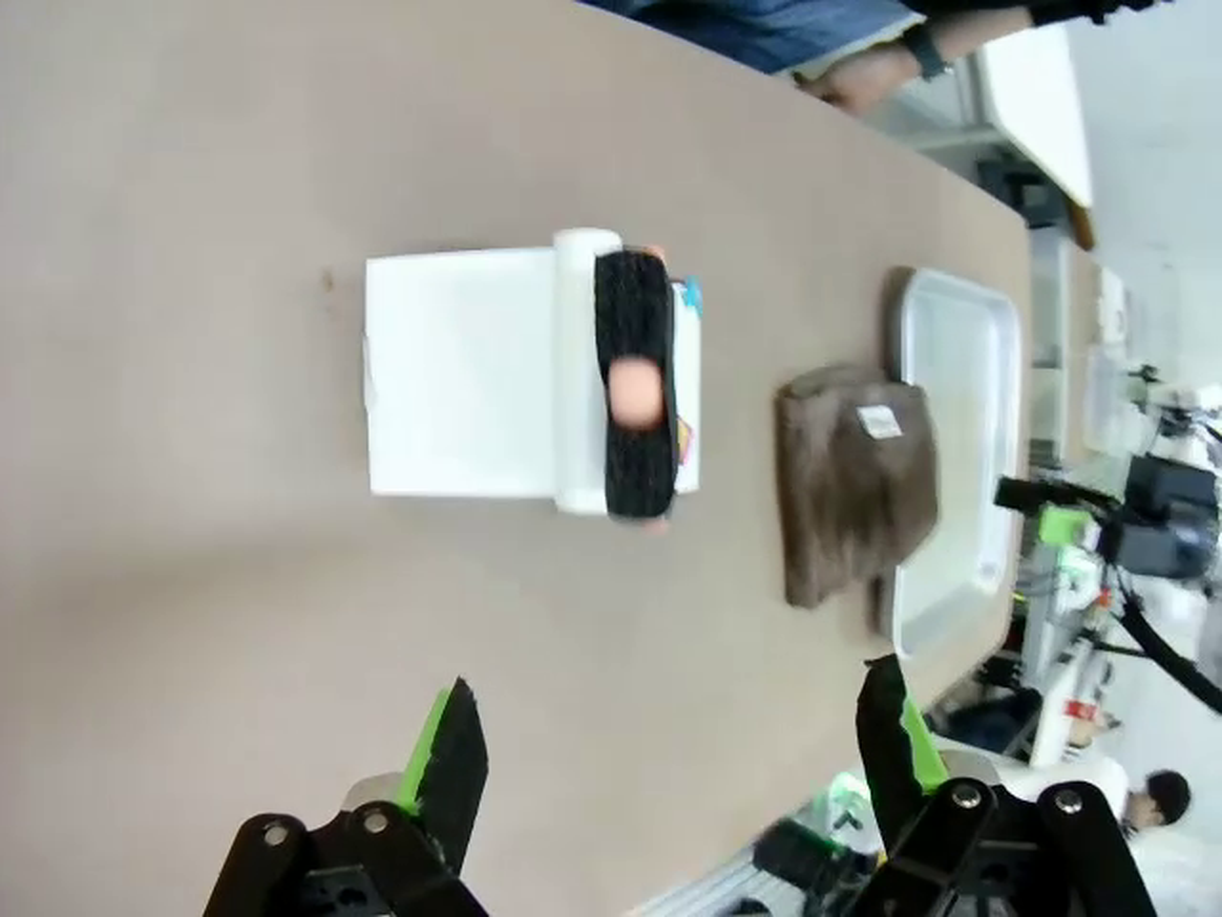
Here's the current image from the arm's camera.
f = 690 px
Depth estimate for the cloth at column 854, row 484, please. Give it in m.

The camera is 0.494 m from the cloth at column 854, row 484.

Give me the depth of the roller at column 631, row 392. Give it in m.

The camera is 0.199 m from the roller at column 631, row 392.

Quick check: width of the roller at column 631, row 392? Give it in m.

I'd estimate 0.020 m.

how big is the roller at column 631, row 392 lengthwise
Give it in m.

Estimated 0.078 m.

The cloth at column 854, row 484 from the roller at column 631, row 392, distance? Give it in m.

roughly 0.345 m

